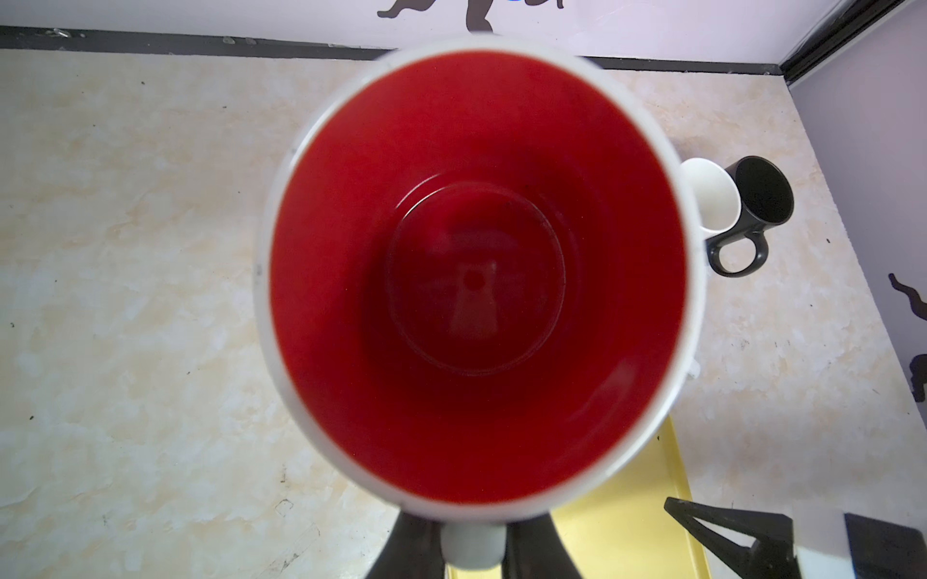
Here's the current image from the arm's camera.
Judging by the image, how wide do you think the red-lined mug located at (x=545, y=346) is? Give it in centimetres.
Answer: 8.4cm
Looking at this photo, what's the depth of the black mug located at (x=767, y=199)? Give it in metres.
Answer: 0.387m
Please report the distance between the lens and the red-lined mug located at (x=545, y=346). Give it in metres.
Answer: 0.117m
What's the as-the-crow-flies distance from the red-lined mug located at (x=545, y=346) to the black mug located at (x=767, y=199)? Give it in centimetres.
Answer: 44.0cm
